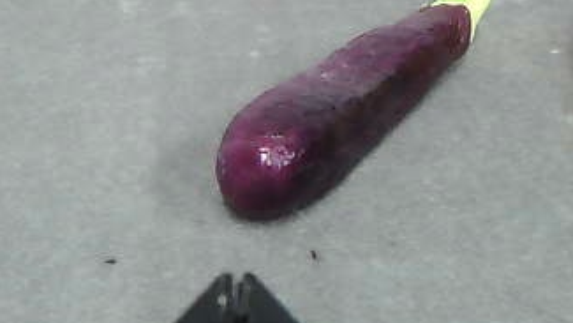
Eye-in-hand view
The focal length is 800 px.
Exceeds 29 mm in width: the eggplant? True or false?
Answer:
true
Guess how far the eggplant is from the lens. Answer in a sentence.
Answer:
I'd say 273 mm.
